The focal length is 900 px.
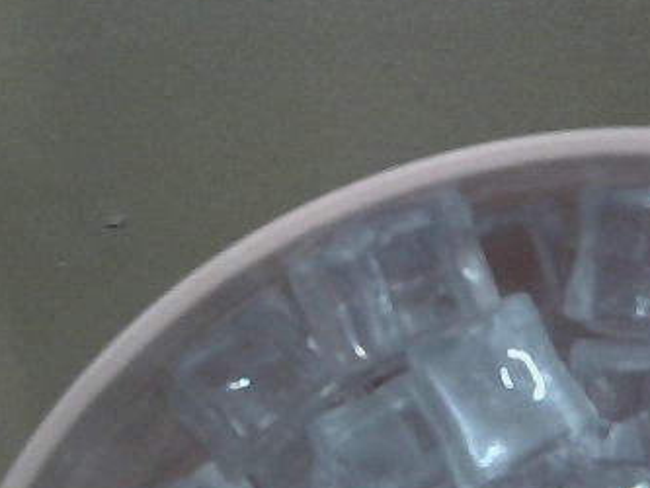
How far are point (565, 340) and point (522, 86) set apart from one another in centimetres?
7.7

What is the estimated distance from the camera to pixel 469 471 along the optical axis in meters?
0.155

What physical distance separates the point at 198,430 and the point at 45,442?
3.7 cm

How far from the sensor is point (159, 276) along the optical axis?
22.5cm

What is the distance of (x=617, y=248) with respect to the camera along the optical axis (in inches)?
5.98

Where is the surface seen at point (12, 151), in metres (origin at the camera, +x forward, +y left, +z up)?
(0.226, 0.075, 0.023)

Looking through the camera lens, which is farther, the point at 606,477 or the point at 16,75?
the point at 16,75

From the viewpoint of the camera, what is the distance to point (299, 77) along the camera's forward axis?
21.7cm

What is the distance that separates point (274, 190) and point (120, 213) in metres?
0.038

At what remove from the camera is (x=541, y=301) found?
157 millimetres

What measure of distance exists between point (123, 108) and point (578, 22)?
111 mm

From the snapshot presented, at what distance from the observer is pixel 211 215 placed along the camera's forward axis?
8.77 inches

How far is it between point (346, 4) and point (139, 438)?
11.2 centimetres

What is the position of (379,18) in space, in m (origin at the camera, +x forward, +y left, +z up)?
(0.213, -0.013, 0.054)

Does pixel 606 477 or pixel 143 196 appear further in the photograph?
pixel 143 196

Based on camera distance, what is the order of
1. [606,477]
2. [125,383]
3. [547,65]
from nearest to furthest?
[125,383], [606,477], [547,65]

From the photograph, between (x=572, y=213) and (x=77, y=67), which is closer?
(x=572, y=213)

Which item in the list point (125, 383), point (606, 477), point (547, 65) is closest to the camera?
point (125, 383)

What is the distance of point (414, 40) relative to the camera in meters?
0.213

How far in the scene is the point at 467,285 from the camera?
0.146 meters

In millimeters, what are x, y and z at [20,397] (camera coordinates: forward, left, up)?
(232, 75, -38)

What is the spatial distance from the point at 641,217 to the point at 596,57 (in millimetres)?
72

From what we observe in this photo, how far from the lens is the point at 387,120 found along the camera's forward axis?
216 mm
